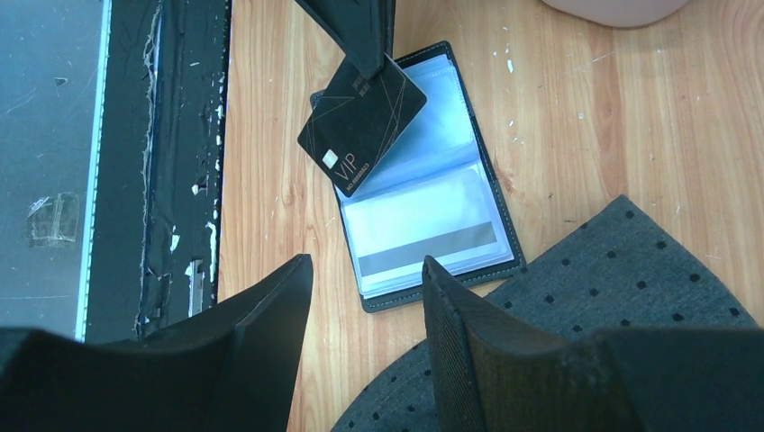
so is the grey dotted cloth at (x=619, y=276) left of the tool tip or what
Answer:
no
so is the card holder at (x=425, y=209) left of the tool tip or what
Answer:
no
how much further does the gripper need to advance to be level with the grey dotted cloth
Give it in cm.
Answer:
2.6
